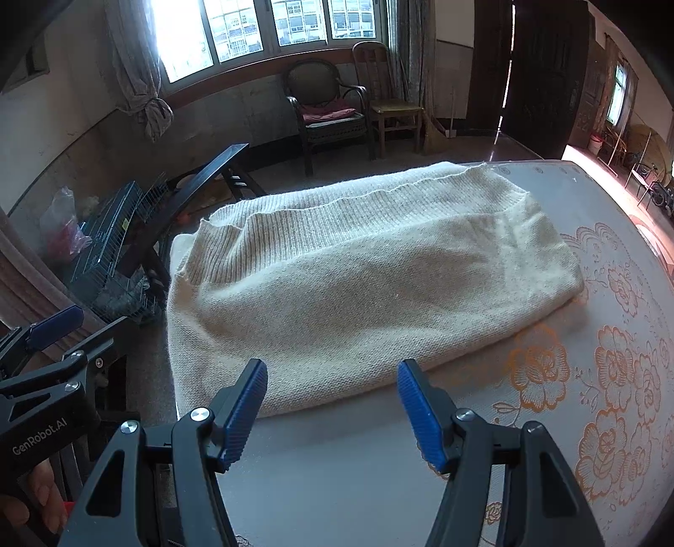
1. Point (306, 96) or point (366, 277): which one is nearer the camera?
Point (366, 277).
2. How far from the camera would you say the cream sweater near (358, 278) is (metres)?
0.216 meters.
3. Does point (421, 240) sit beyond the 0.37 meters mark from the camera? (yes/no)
No.
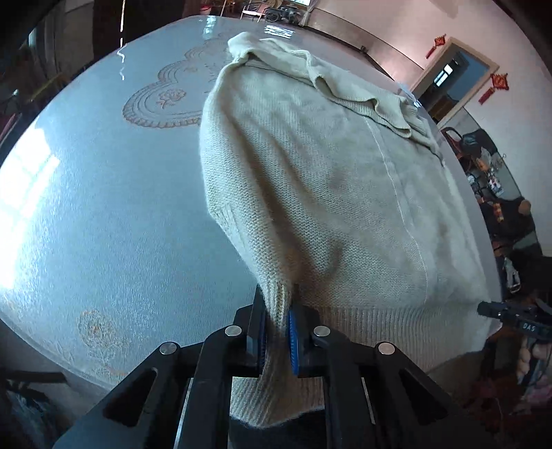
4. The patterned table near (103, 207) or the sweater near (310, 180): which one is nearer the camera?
The patterned table.
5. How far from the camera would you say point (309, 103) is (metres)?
0.227 meters.
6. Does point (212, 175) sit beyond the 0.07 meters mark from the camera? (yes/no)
Yes.
